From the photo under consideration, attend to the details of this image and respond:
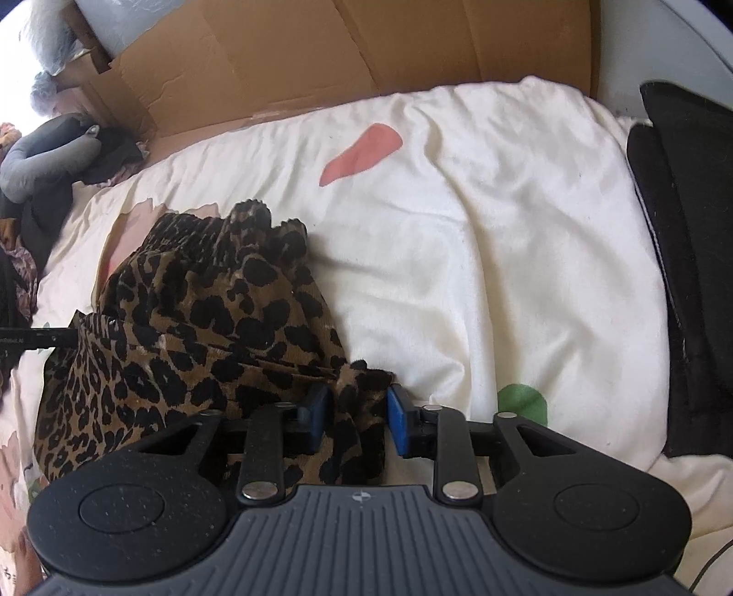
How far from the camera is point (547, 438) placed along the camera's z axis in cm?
7.5

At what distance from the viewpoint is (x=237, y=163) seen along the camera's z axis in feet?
1.12

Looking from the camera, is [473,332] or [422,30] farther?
[422,30]

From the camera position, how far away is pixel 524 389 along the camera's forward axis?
0.14 metres

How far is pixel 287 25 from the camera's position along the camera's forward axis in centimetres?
28.8

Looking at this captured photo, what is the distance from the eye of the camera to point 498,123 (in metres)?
0.23

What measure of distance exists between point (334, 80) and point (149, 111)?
1.635ft

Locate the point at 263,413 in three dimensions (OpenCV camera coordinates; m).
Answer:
(-0.030, 0.032, 0.094)

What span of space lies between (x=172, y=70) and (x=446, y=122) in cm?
51.5

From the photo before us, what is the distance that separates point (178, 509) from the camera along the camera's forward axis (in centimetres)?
4.7

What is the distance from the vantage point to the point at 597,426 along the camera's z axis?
12.1cm

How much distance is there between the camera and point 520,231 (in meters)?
0.18

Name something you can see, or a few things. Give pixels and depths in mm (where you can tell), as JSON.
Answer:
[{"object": "bedding", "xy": [503, 257], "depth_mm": 181}, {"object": "black cushion", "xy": [687, 257]}]

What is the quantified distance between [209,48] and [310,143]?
287 millimetres

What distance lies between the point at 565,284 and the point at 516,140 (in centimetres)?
12.7

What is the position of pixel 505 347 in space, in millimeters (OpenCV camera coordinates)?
(72, 21, 158)

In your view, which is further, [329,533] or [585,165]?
[585,165]

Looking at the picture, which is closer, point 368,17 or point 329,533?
point 329,533
